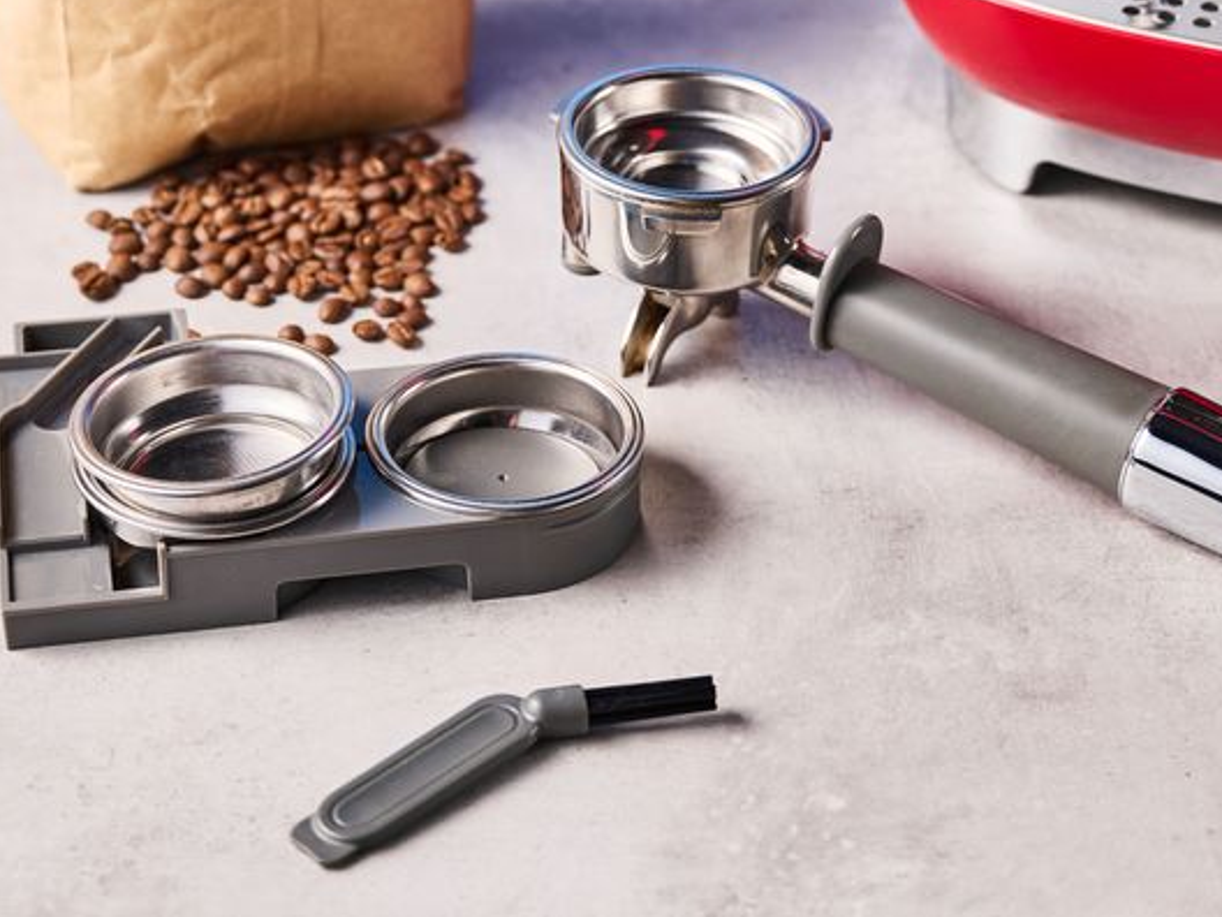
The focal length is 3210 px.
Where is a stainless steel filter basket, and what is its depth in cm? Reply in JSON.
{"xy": [214, 436], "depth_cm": 69.8}
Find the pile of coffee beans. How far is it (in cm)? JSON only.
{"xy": [302, 235], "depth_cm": 78.2}
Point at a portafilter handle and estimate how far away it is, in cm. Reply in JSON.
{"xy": [1065, 401], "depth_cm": 69.0}
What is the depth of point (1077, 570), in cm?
69.2
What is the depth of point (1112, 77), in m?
0.762
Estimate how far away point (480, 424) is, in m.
0.712
